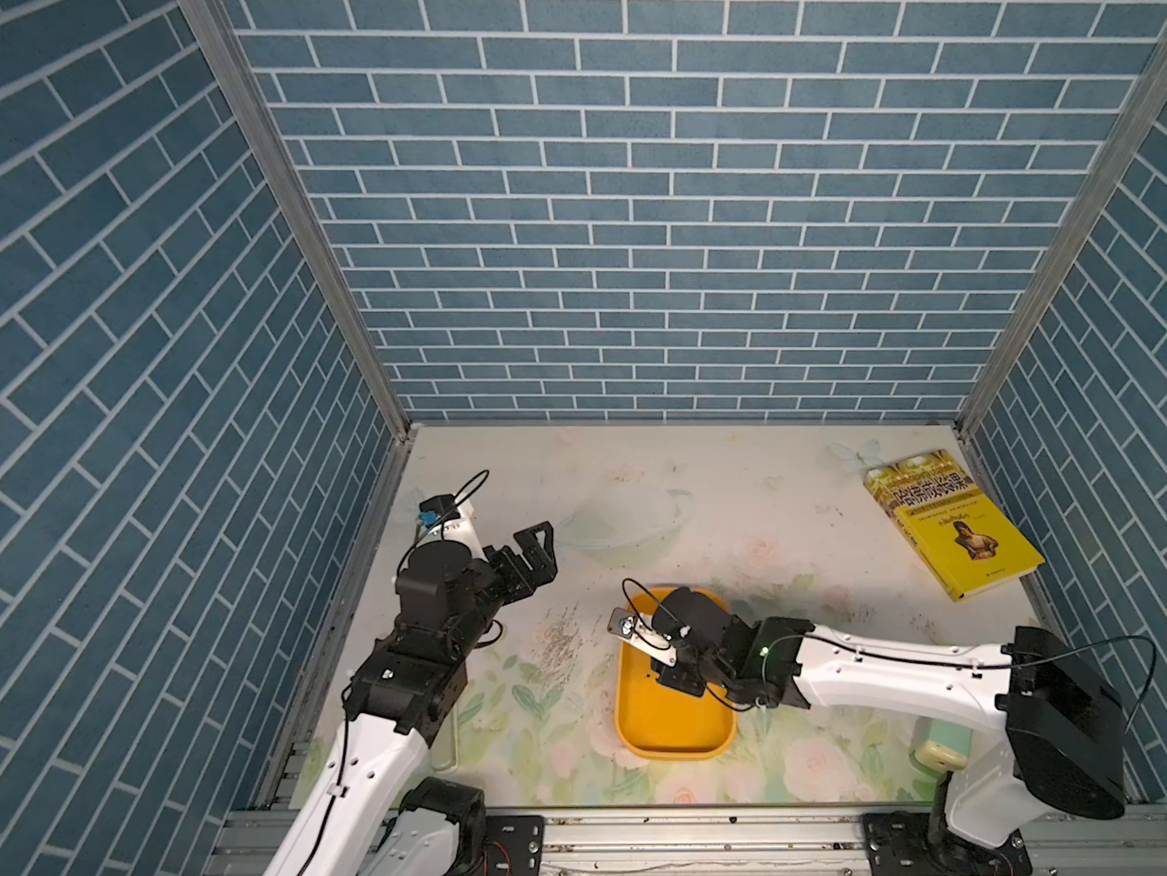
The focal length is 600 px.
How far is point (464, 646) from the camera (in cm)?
58.7
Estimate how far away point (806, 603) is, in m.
0.978
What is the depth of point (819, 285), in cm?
102.8
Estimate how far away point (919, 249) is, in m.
0.980
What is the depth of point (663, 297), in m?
1.042
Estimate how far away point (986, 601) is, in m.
0.980
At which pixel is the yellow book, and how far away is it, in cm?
(973, 548), 100.8 cm
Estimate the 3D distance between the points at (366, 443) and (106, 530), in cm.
55.0
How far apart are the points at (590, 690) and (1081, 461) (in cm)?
84.8
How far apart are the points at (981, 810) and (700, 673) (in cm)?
30.3
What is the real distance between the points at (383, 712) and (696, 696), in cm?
36.7
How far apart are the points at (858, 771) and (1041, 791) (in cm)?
38.7
